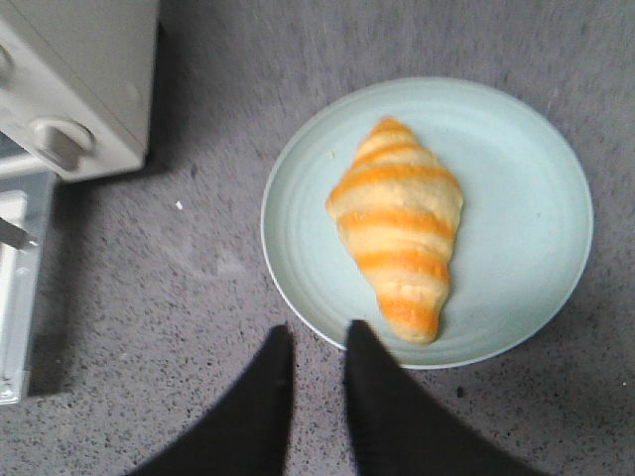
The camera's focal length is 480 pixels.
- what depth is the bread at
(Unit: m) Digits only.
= 0.282
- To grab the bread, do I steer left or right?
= right
